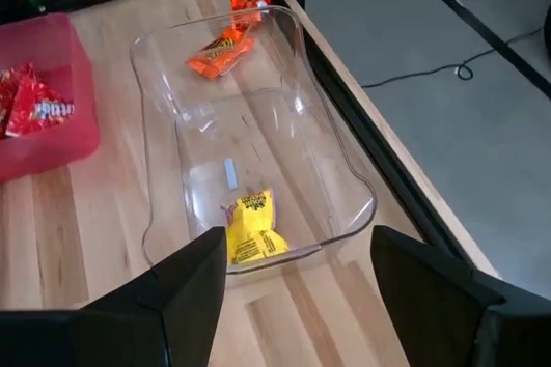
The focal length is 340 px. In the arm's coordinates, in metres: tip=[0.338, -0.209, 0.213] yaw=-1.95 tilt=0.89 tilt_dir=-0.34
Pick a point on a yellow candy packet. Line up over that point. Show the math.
Yellow candy packet: pixel (255, 244)
Going straight down, the gripper lands at: (295, 328)
Error right in the image: about -0.036 m
Error up in the image: about 0.068 m
Image right, in the arm's axes = (cos(yaw), sin(yaw)) = (cos(-1.95), sin(-1.95)) = (-0.370, -0.929)
Image up, in the arm's axes = (-sin(yaw), cos(yaw)) = (0.929, -0.370)
Move = error right * image right + error up * image up = -0.036 * (-0.370, -0.929) + 0.068 * (0.929, -0.370) = (0.076, 0.008) m
Target = tip + move = (0.338, -0.209) + (0.076, 0.008) = (0.414, -0.201) m
Distance to move = sqrt(0.076^2 + 0.008^2) = 0.076 m
Lined up to begin with (within 0.02 m)? 0.076 >= 0.02, so no
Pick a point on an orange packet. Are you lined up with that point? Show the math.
Orange packet: pixel (214, 62)
Going straight down, the gripper lands at: (295, 328)
Error right in the image: about -0.098 m
Error up in the image: about 0.315 m
Image right, in the arm's axes = (cos(yaw), sin(yaw)) = (cos(-1.95), sin(-1.95)) = (-0.370, -0.929)
Image up, in the arm's axes = (-sin(yaw), cos(yaw)) = (0.929, -0.370)
Move = error right * image right + error up * image up = -0.098 * (-0.370, -0.929) + 0.315 * (0.929, -0.370) = (0.329, -0.026) m
Target = tip + move = (0.338, -0.209) + (0.329, -0.026) = (0.667, -0.235) m
Distance to move = sqrt(0.329^2 + (-0.026)^2) = 0.330 m
Lined up (within 0.02 m)? 0.330 >= 0.02, so no
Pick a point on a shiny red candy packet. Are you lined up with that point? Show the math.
Shiny red candy packet: pixel (40, 109)
Going straight down, the gripper lands at: (295, 328)
Error right in the image: about -0.292 m
Error up in the image: about 0.229 m
Image right, in the arm's axes = (cos(yaw), sin(yaw)) = (cos(-1.95), sin(-1.95)) = (-0.370, -0.929)
Image up, in the arm's axes = (-sin(yaw), cos(yaw)) = (0.929, -0.370)
Move = error right * image right + error up * image up = -0.292 * (-0.370, -0.929) + 0.229 * (0.929, -0.370) = (0.321, 0.187) m
Target = tip + move = (0.338, -0.209) + (0.321, 0.187) = (0.659, -0.022) m
Distance to move = sqrt(0.321^2 + 0.187^2) = 0.371 m
Lined up (within 0.02 m)? 0.371 >= 0.02, so no
